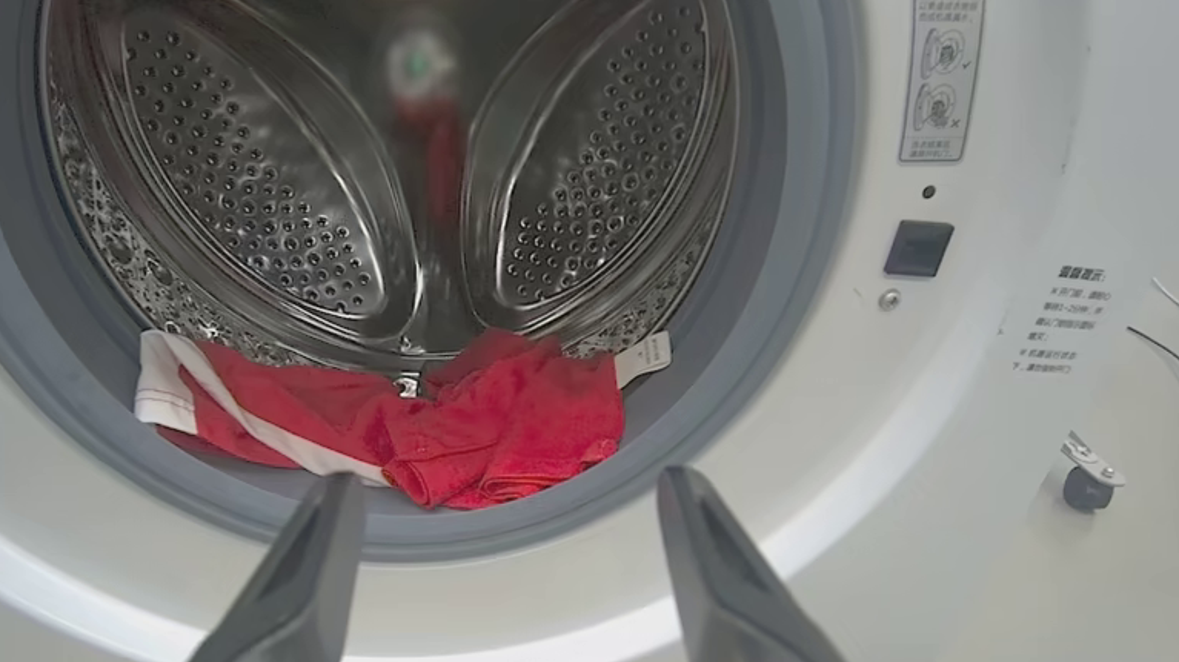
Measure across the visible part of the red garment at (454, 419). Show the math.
Real size ≈ 20.2 cm
Opposite edges: (154, 422), (623, 418)
Size in the image = sqrt((623 - 154)^2 + (422 - 418)^2) = 469 px
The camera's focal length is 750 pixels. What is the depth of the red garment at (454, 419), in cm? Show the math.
Depth = focal length * real size / size in the image = 750 * 20.2 / 469 = 32.3 cm
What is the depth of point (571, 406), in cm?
33.4
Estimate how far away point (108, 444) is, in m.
0.315
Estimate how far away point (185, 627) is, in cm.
36.7
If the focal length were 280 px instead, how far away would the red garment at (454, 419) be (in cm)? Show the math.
Depth = focal length * real size / size in the image = 280 * 20.2 / 469 = 12.1 cm
